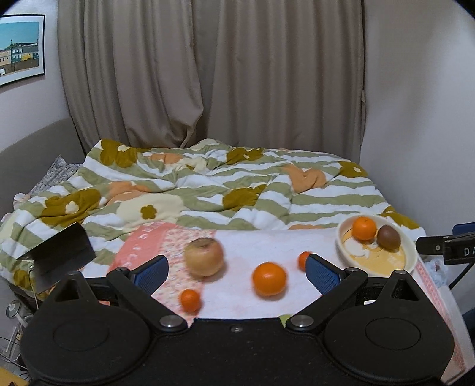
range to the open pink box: not in frame
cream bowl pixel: x=411, y=252
